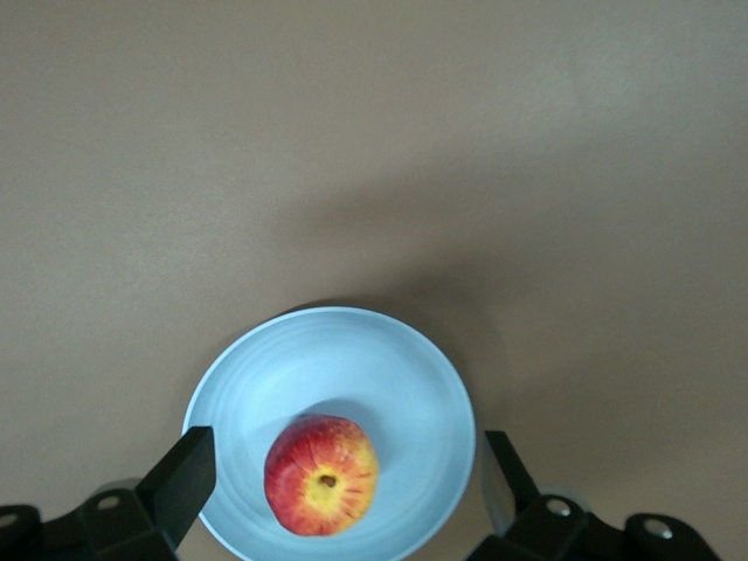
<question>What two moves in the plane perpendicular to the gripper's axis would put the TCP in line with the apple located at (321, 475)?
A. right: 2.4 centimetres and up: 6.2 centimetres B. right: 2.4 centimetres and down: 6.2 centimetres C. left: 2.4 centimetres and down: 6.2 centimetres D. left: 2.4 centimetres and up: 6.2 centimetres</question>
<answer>C. left: 2.4 centimetres and down: 6.2 centimetres</answer>
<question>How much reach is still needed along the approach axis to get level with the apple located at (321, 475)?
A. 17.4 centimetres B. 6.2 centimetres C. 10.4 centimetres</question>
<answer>C. 10.4 centimetres</answer>
